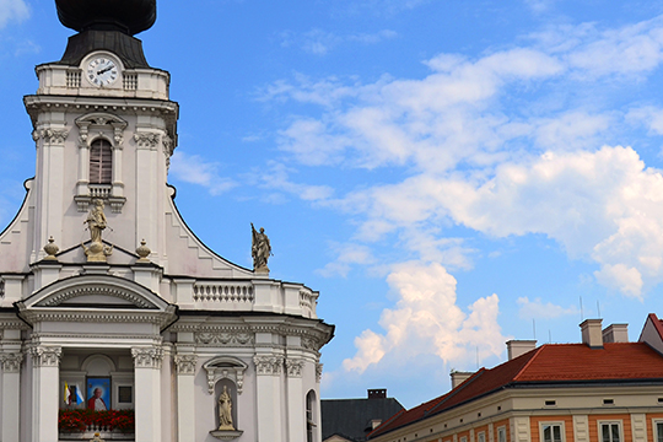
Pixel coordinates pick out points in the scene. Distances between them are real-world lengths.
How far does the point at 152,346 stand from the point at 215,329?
381cm

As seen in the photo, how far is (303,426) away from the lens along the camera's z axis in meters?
45.8

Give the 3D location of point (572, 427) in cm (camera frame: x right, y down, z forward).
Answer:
(1029, 882, 4560)

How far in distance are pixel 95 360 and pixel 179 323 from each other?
376cm

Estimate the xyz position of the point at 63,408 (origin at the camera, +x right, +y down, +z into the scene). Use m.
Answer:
(-10.67, 7.45, 42.59)

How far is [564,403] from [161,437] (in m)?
17.0

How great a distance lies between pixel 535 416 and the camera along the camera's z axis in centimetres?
4565

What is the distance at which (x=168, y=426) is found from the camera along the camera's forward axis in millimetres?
43944

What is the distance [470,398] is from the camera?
51.6 m

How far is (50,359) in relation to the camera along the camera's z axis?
41.6 meters

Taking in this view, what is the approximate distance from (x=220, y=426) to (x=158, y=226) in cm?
925

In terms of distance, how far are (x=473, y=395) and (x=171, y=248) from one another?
16359 mm

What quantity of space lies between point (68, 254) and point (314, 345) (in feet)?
38.1

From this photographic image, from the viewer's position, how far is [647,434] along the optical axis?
45799mm

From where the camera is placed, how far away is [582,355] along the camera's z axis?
4919cm

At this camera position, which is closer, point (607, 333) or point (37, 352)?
point (37, 352)

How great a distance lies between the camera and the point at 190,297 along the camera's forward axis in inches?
1800

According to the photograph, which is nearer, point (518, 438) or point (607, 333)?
point (518, 438)

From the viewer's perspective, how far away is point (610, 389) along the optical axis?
4589 cm

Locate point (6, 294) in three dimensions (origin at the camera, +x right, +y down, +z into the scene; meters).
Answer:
(-13.30, 3.00, 44.05)

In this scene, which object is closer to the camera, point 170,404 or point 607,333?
point 170,404
